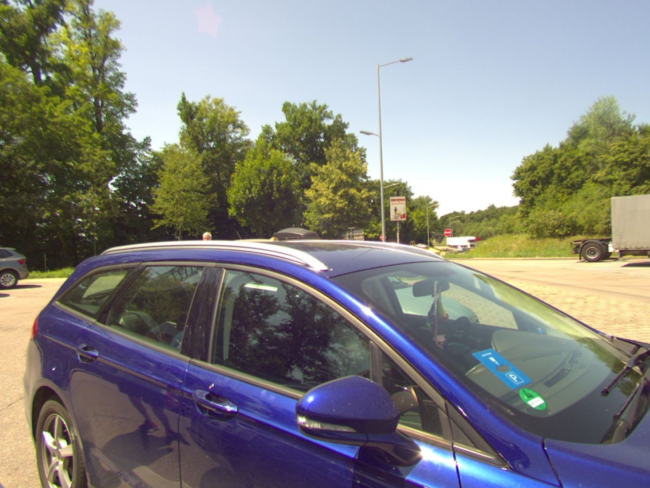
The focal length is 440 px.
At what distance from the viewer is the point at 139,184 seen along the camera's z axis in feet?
129

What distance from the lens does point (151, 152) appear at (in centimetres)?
4728

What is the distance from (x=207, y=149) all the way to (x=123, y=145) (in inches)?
438

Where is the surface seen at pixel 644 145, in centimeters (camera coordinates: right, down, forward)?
(2536, -758, 3556)

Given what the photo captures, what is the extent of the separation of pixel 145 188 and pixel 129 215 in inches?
128

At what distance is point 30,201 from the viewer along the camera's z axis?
2436cm

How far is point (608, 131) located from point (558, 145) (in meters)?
6.71

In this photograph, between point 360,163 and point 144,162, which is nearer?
point 360,163

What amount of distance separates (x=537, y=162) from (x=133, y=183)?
137 ft

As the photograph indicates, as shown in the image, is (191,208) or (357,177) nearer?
(357,177)

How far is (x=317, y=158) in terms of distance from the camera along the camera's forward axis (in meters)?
73.6

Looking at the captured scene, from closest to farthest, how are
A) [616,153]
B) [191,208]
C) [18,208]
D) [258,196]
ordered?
1. [18,208]
2. [191,208]
3. [258,196]
4. [616,153]

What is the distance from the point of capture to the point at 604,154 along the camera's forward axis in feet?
130

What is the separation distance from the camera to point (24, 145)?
24.7m

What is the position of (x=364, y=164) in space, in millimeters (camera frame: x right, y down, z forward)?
(2190, -4254, 24340)

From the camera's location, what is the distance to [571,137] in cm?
4939

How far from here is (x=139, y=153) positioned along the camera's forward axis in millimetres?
42360

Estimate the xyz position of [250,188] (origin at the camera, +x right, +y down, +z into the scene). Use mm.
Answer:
(-5991, -4313, 35120)

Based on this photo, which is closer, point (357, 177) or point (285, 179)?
point (357, 177)

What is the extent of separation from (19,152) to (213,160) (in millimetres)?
19546

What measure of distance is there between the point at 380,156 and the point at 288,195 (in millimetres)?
11069

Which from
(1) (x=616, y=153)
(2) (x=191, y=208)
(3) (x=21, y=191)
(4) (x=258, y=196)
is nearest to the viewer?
(3) (x=21, y=191)

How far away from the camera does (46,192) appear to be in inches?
997
